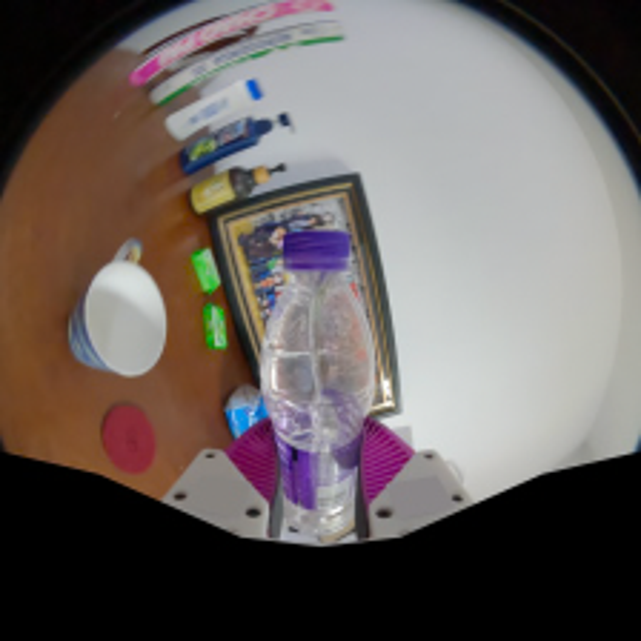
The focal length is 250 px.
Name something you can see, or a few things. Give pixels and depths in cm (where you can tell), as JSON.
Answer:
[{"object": "pink round lid", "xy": [130, 436], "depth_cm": 20.5}, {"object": "white mug", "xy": [118, 313], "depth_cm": 18.6}, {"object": "clear plastic water bottle", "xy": [313, 359]}]

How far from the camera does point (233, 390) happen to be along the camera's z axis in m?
0.483

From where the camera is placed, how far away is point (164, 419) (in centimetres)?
27.7

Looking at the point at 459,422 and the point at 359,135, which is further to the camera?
the point at 459,422

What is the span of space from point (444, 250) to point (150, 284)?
1.995ft

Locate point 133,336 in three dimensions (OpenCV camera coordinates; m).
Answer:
(-0.182, 0.016, 0.189)

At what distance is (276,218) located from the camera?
0.497m

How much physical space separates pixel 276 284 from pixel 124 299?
36.0 centimetres

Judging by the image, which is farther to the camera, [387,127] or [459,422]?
[459,422]

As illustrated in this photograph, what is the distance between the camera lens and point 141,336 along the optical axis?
19.2cm

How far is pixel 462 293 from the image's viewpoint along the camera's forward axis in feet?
1.910

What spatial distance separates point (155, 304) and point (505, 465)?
4.603 feet

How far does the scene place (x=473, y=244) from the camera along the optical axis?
1.788 feet

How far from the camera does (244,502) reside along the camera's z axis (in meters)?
0.065

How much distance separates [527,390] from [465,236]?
0.647 metres

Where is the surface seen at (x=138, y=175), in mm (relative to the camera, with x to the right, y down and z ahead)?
(-293, -229, 261)

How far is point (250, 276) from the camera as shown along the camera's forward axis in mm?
522

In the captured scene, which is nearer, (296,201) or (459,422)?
(296,201)
